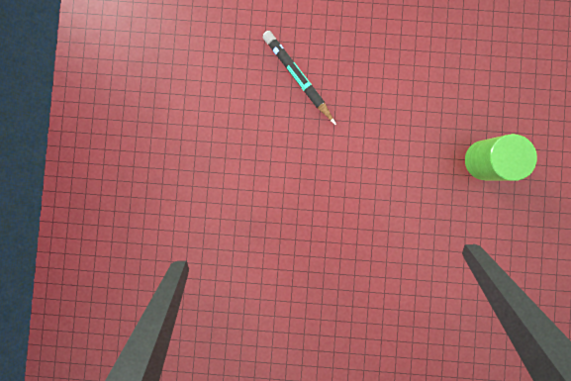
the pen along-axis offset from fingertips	9.4 inches
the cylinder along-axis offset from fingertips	6.0 inches
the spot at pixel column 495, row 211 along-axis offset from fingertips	6.5 inches
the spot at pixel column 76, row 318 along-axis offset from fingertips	5.3 inches
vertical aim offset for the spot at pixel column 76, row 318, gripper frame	down: 8.2 inches
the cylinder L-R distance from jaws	right: 6.5 inches
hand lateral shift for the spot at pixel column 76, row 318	left: 8.6 inches
